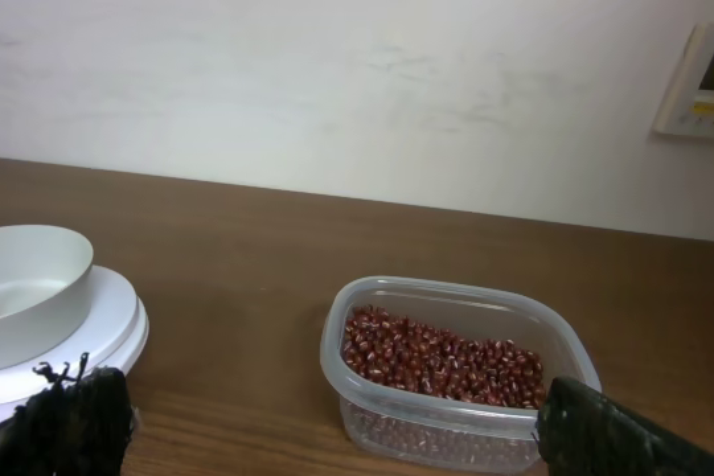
my fingertips and the white bowl located at <5, 296>: how far apart (cm)? Answer: 33.5 cm
